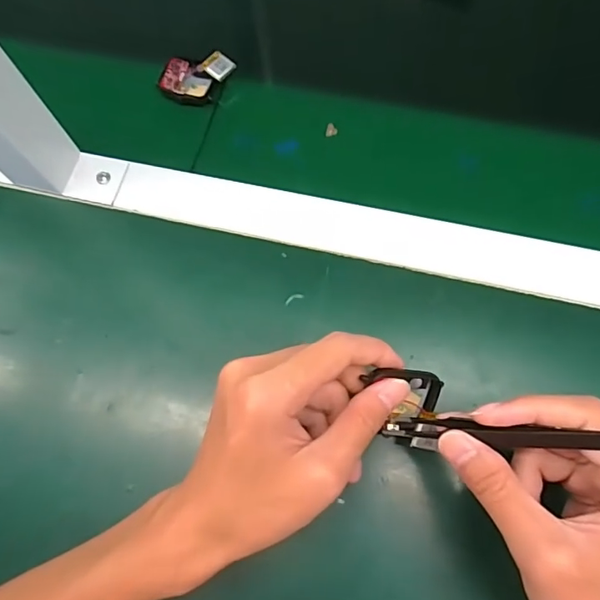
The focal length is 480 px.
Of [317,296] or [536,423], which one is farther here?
[317,296]

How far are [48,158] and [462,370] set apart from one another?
12.43 inches

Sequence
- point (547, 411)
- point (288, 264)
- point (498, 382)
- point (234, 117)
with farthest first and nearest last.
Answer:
point (234, 117) > point (288, 264) > point (498, 382) > point (547, 411)

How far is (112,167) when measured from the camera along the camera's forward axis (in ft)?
1.192

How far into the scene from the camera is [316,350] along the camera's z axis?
0.231 m

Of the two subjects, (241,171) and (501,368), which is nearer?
(501,368)

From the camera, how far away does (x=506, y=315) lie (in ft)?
1.028

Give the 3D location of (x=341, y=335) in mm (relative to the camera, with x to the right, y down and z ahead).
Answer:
(21, 18, 238)

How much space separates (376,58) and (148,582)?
3.245 feet

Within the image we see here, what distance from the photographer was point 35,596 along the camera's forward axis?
0.773 ft

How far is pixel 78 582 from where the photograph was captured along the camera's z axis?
231mm

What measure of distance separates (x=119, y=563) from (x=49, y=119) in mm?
280

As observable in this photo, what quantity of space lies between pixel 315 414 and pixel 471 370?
0.358 feet

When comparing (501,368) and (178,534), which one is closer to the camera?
(178,534)

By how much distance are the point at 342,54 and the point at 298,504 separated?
89.6cm

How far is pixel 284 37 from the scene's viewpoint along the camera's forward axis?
81.3cm

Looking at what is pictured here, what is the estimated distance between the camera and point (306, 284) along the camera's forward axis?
0.330m

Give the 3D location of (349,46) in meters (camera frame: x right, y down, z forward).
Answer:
(0.093, -0.481, 0.914)

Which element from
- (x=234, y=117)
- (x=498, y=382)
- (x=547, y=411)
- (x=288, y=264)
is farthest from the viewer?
(x=234, y=117)

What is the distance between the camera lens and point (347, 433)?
234 mm

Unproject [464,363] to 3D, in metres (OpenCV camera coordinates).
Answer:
(0.105, 0.041, 0.306)

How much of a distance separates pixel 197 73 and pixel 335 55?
1.964 feet

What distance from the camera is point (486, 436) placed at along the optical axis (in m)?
0.232
